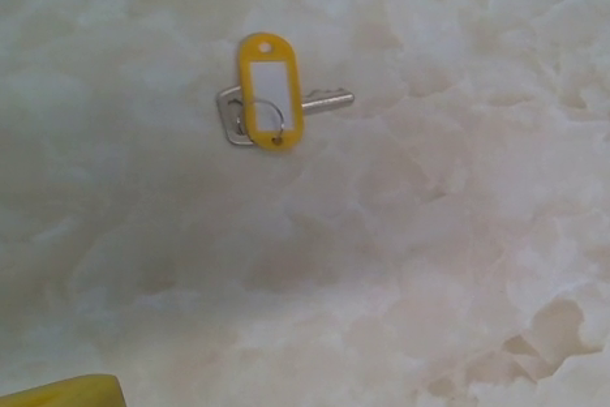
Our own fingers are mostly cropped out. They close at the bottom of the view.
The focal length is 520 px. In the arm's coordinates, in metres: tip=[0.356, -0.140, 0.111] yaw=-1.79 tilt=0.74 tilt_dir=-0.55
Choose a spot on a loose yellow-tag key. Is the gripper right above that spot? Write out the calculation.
Loose yellow-tag key: at (271, 93)
Spot straight below the gripper: (303, 374)
Error right in the picture ≈ -0.017 m
Error up in the picture ≈ 0.106 m
Picture right, in the arm's axes = (cos(yaw), sin(yaw)) = (cos(-1.79), sin(-1.79)) = (-0.217, -0.976)
Picture up, in the arm's axes = (-sin(yaw), cos(yaw)) = (0.976, -0.217)
Move = error right × picture right + error up × picture up = -0.017 × (-0.217, -0.976) + 0.106 × (0.976, -0.217) = (0.107, -0.006) m
Goal = tip + move = (0.356, -0.140) + (0.107, -0.006) = (0.463, -0.146) m
Distance to move = √(0.107² + (-0.006)²) = 0.107 m
Lined up (within 0.02 m)? 0.107 ≥ 0.02, so no
